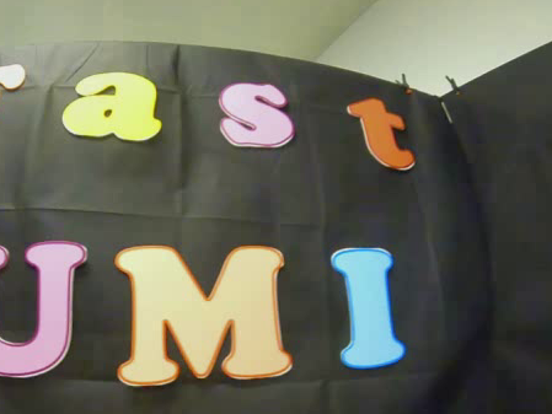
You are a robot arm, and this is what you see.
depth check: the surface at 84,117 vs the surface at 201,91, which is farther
The surface at 201,91.
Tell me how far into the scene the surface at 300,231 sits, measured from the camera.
82.5 cm.
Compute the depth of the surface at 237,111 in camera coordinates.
93.6 cm.
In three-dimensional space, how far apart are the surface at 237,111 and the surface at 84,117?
36.2 cm.
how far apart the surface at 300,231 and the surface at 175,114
41.5 cm.
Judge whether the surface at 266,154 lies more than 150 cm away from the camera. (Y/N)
N.
